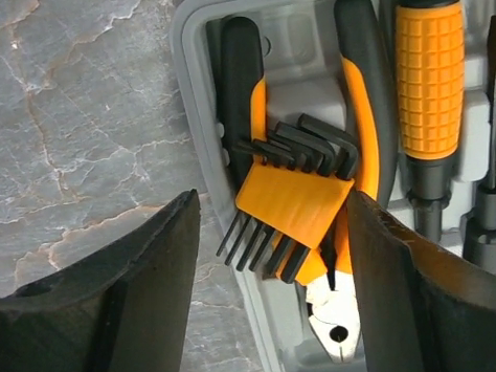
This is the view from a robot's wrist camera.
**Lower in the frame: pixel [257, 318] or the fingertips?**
Pixel [257, 318].

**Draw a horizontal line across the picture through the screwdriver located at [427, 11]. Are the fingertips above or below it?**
Below.

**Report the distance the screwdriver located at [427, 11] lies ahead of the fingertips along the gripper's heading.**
Approximately 3.6cm.

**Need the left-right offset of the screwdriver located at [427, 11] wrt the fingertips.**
4.7cm to the right.

